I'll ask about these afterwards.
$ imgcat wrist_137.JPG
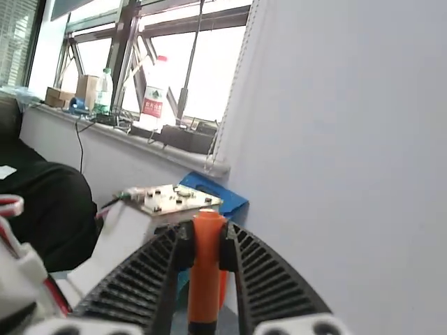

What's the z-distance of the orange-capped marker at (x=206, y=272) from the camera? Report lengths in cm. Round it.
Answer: About 13 centimetres
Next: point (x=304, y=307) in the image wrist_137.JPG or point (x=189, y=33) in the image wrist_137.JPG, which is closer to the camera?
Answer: Point (x=304, y=307) in the image wrist_137.JPG
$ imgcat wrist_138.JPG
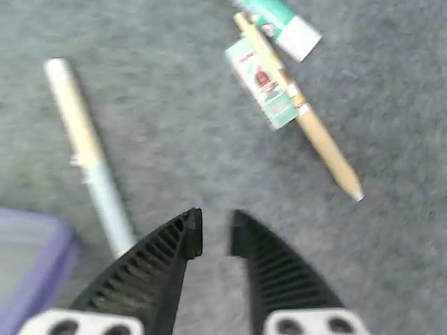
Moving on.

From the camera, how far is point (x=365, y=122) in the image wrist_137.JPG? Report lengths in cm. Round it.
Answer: About 46 centimetres
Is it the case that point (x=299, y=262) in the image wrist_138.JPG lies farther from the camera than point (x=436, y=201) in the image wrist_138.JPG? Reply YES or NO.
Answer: NO
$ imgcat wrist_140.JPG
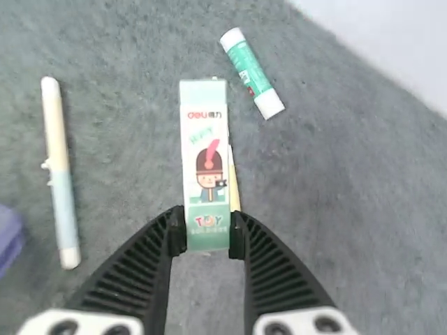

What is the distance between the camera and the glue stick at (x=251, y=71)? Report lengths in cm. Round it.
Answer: About 28 centimetres
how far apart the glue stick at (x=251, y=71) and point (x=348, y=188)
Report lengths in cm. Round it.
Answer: About 14 centimetres
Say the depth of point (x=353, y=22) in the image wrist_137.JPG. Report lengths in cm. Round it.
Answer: About 50 centimetres
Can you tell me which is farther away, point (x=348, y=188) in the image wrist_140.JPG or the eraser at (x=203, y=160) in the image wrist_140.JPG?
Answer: Point (x=348, y=188) in the image wrist_140.JPG
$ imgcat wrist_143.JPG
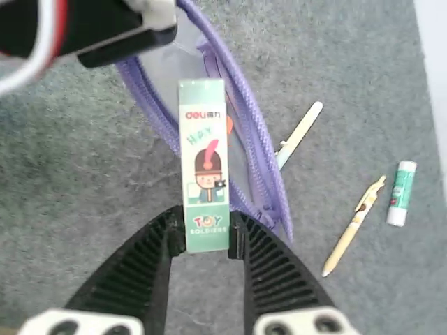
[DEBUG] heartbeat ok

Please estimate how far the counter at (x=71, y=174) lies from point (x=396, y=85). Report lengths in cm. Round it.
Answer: About 42 centimetres
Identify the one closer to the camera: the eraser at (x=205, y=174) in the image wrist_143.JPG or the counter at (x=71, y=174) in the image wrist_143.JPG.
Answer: The eraser
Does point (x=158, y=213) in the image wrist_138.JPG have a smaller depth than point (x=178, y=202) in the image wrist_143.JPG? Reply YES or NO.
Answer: YES
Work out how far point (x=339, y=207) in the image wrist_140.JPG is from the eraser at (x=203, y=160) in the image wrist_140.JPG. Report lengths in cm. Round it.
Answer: About 21 centimetres
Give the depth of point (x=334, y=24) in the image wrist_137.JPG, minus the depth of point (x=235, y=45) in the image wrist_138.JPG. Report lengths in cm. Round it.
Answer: 31 centimetres
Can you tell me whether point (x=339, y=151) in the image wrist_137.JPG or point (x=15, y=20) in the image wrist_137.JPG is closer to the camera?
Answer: Point (x=339, y=151) in the image wrist_137.JPG
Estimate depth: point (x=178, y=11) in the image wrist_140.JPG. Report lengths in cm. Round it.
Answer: About 29 centimetres
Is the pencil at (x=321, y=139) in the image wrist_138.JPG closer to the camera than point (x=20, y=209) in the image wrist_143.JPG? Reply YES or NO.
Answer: YES
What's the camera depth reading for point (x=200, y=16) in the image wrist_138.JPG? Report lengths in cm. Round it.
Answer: About 21 centimetres
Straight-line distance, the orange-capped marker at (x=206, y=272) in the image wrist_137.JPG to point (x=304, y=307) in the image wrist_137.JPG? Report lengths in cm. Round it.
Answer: About 6 centimetres
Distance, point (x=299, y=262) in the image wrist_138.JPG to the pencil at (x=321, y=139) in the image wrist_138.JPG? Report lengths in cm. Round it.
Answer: About 12 centimetres
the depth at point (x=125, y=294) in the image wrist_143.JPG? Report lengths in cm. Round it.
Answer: About 9 centimetres
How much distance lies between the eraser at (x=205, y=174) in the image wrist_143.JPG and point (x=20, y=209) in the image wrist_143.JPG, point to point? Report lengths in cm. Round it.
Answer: About 22 centimetres
